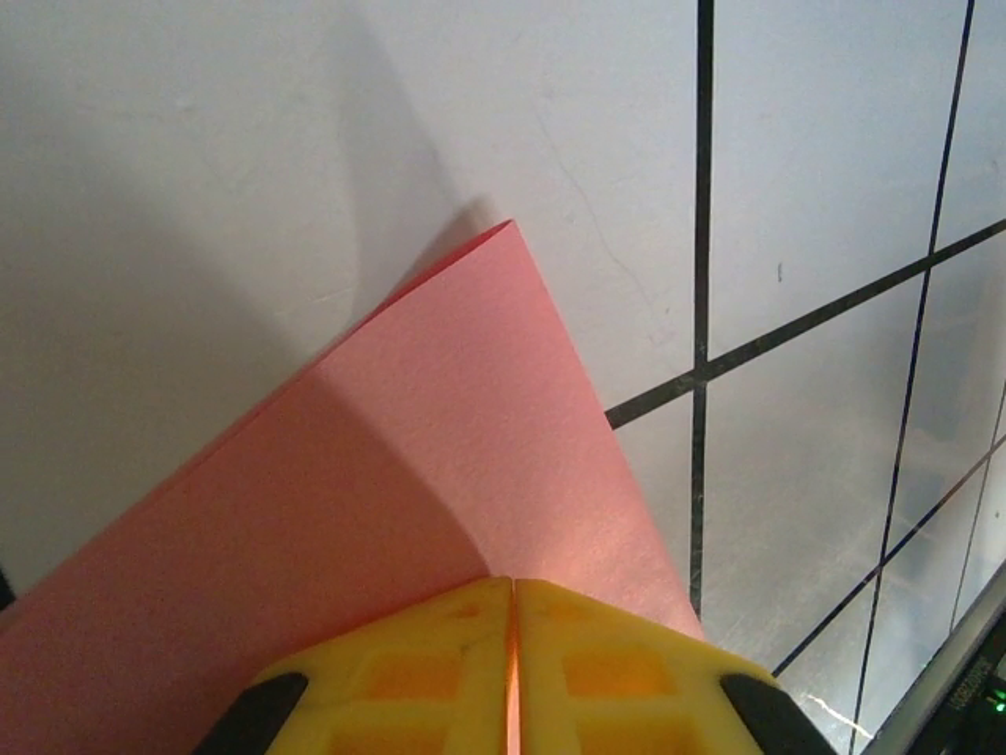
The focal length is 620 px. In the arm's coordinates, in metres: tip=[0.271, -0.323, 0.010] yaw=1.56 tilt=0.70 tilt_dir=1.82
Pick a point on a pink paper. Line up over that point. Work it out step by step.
Pink paper: at (442, 455)
Spot straight below the gripper: (508, 606)
Error right in the image ≈ -0.011 m
Error up in the image ≈ 0.029 m
Image right, in the arm's axes = (cos(yaw), sin(yaw)) = (cos(1.56), sin(1.56)) = (0.011, 1.000)
Image up, in the arm's axes = (-sin(yaw), cos(yaw)) = (-1.000, 0.011)
Move = error right × image right + error up × image up = -0.011 × (0.011, 1.000) + 0.029 × (-1.000, 0.011) = (-0.029, -0.011) m
Goal = tip + move = (0.271, -0.323) + (-0.029, -0.011) = (0.242, -0.334) m
Length of the move = √((-0.029)² + (-0.011)²) = 0.031 m
Lined up before moving (within 0.02 m)? 0.031 ≥ 0.02, so no
